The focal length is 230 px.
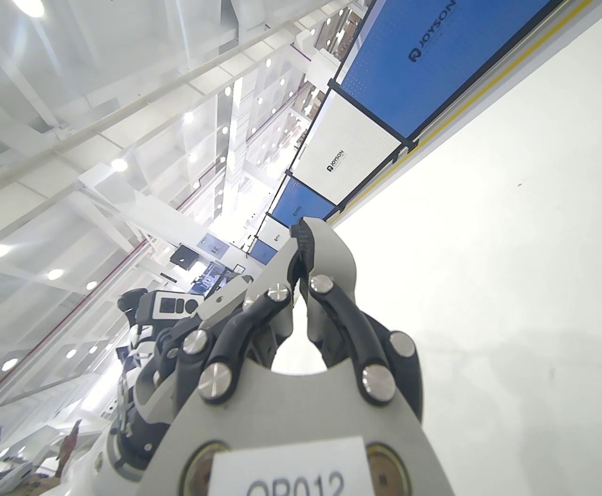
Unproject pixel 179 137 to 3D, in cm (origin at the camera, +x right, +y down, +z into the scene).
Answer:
(-373.6, -298.4, 624.1)

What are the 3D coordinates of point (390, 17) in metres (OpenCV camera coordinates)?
(0.639, -1.657, 1.586)

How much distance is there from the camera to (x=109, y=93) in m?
4.753

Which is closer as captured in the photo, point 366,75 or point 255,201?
point 366,75

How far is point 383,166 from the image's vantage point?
8.241ft

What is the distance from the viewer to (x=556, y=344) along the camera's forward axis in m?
0.133

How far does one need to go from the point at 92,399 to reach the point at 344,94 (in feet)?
33.009

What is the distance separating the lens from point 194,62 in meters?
5.998

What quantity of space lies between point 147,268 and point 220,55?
7.013m

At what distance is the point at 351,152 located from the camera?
252.5 centimetres

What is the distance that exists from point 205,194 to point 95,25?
4374 millimetres

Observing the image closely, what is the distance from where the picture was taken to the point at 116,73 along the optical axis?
468.1 centimetres

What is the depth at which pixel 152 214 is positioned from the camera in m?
4.970

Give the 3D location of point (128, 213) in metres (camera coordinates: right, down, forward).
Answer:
(-4.075, -0.558, 4.804)

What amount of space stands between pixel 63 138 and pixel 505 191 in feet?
22.948

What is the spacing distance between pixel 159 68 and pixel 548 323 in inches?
310.34

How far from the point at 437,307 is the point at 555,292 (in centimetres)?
9.1

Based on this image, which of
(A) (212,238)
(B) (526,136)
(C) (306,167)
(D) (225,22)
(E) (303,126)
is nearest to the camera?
(B) (526,136)

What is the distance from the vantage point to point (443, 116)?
6.362 ft

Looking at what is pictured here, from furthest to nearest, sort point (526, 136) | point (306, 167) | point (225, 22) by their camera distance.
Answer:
point (225, 22) > point (306, 167) > point (526, 136)

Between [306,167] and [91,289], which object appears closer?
[306,167]

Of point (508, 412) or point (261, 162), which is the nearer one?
point (508, 412)

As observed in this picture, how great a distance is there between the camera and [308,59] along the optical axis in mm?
8018
